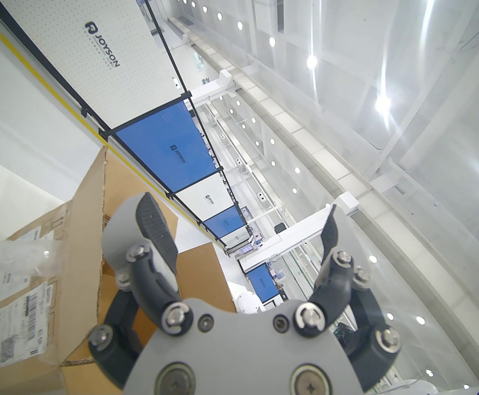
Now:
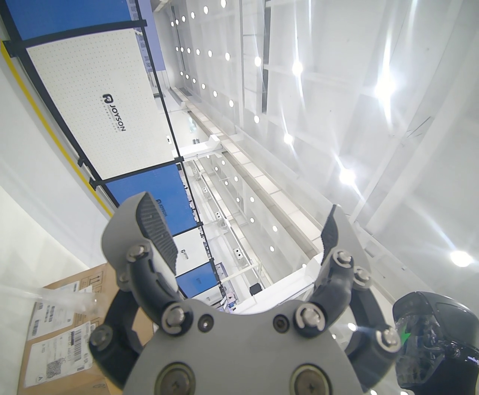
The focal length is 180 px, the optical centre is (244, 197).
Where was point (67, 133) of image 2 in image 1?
[60, 80]
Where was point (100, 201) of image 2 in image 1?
[115, 152]
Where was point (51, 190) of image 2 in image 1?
[58, 144]
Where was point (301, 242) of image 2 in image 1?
[325, 183]
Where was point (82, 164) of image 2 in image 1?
[86, 115]
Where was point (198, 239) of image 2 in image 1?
[222, 186]
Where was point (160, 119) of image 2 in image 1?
[155, 44]
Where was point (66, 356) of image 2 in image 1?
[20, 332]
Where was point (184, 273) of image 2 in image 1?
[212, 217]
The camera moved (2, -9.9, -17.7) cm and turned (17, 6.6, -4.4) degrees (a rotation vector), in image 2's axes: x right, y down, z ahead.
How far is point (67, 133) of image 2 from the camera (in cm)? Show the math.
Same point in image 1: (60, 80)
Lens distortion: too large to triangulate
Depth ≈ 178.9 cm
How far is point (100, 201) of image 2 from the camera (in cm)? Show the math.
Same point in image 1: (115, 152)
Lens distortion: too large to triangulate
Depth ≈ 226.8 cm
